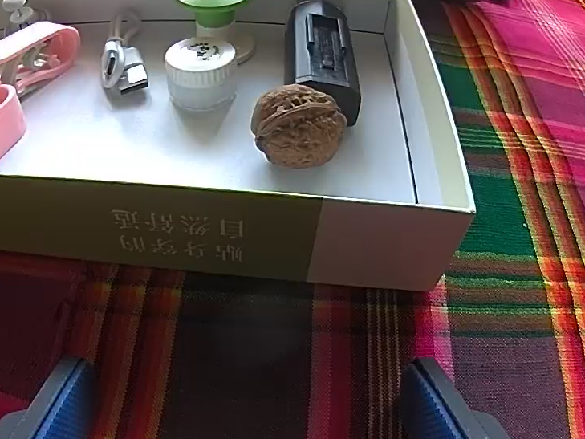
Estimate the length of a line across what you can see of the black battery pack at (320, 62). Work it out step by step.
Physical span ≈ 2.6 cm
Edge pixels: (285, 62), (355, 62)
Span in the image = 355 - 285 = 70 px
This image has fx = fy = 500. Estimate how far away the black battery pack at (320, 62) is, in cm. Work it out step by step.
Depth = focal length · physical span / span in the image = 500 · 2.6 / 70 = 18.6 cm
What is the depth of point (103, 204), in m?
0.115
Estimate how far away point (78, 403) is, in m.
0.102
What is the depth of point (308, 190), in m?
0.157
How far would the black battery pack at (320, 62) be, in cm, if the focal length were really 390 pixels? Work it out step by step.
Depth = focal length · physical span / span in the image = 390 · 2.6 / 70 = 14.5 cm
